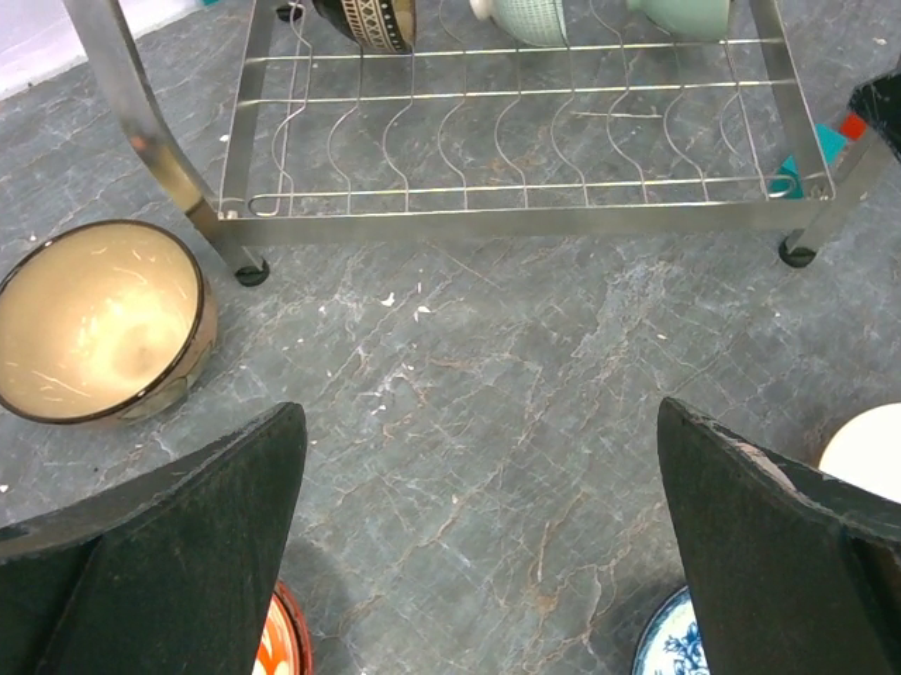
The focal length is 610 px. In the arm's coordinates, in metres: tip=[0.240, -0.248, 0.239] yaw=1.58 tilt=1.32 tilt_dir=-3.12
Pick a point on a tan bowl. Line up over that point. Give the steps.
Tan bowl: pixel (97, 324)
Spot straight below the gripper: (501, 537)
Error right in the image ≈ -0.260 m
Error up in the image ≈ 0.132 m
Image right, in the arm's axes = (cos(yaw), sin(yaw)) = (cos(1.58), sin(1.58)) = (-0.009, 1.000)
Image up, in the arm's axes = (-sin(yaw), cos(yaw)) = (-1.000, -0.009)
Move = error right × image right + error up × image up = -0.260 × (-0.009, 1.000) + 0.132 × (-1.000, -0.009) = (-0.130, -0.261) m
Goal = tip + move = (0.240, -0.248) + (-0.130, -0.261) = (0.110, -0.509) m
Distance to move = √((-0.130)² + (-0.261)²) = 0.292 m
Already lined up (within 0.02 m)? 0.292 ≥ 0.02, so no
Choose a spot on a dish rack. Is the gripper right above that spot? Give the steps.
Dish rack: pixel (624, 132)
Spot straight below the gripper: (501, 537)
Error right in the image ≈ 0.099 m
Error up in the image ≈ 0.295 m
Image right, in the arm's axes = (cos(yaw), sin(yaw)) = (cos(1.58), sin(1.58)) = (-0.009, 1.000)
Image up, in the arm's axes = (-sin(yaw), cos(yaw)) = (-1.000, -0.009)
Move = error right × image right + error up × image up = 0.099 × (-0.009, 1.000) + 0.295 × (-1.000, -0.009) = (-0.296, 0.096) m
Goal = tip + move = (0.240, -0.248) + (-0.296, 0.096) = (-0.056, -0.152) m
Distance to move = √((-0.296)² + 0.096²) = 0.311 m
Lined up (within 0.02 m)? 0.311 ≥ 0.02, so no
